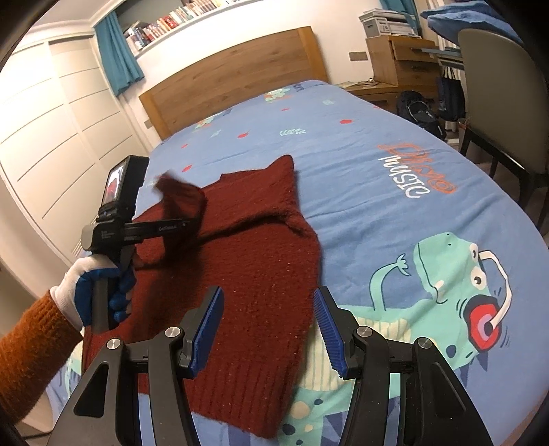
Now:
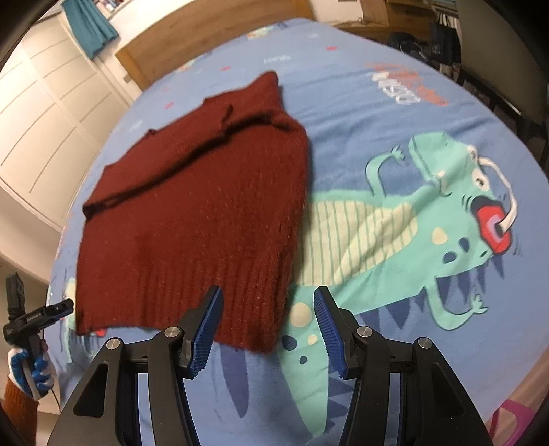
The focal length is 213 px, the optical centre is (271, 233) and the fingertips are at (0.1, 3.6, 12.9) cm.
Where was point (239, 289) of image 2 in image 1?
[249, 387]
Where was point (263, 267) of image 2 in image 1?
[271, 373]
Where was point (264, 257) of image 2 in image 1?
[273, 365]
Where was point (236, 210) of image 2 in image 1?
[250, 316]
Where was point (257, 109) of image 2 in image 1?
[273, 205]
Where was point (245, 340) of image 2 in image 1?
[252, 427]
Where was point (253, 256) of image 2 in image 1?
[262, 361]
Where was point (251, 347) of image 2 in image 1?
[256, 433]
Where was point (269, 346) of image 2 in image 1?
[272, 434]
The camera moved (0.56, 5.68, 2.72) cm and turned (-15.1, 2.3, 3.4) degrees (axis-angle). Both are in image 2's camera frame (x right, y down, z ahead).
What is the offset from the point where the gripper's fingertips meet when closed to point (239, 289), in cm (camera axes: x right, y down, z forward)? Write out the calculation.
In image 1: (249, 387)
Lens distortion: too large to triangulate
Estimated depth ~ 17.7 cm
Right of the camera ~ -2.7 cm
Down from the camera ~ 4.8 cm
Offset = (right, down, depth) - fingertips = (-2.7, 4.8, 17.7) - (0.1, 3.6, 12.9) = (-2.8, 1.2, 4.8) cm
Between the fingers? no
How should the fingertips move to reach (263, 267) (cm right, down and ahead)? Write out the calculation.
In image 1: (271, 373)
Lens distortion: too large to triangulate
Estimated depth ~ 17.3 cm
Right of the camera = (x - centre x) * depth / focal length = (263 - 271) * 17.3 / 213 = -0.6 cm
Down from the camera = (y - centre y) * depth / focal length = (267 - 233) * 17.3 / 213 = 2.8 cm
Offset = (right, down, depth) - fingertips = (-0.6, 2.8, 17.3) - (0.1, 3.6, 12.9) = (-0.7, -0.8, 4.4) cm
Between the fingers? no
